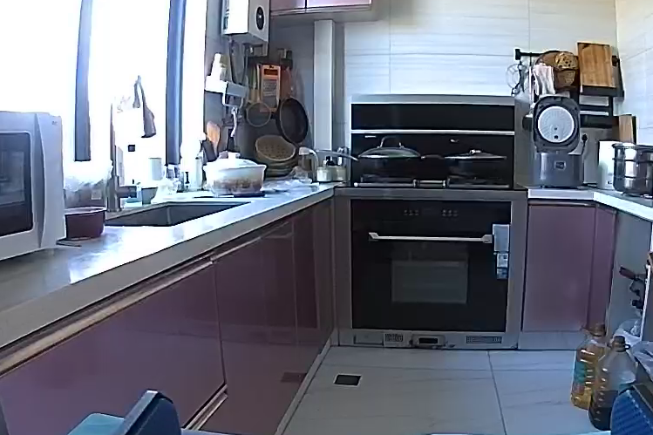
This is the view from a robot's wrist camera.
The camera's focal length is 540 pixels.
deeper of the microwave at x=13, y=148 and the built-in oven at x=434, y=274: The built-in oven.
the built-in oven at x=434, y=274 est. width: 82 cm.
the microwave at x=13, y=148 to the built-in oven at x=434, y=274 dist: 200 cm.
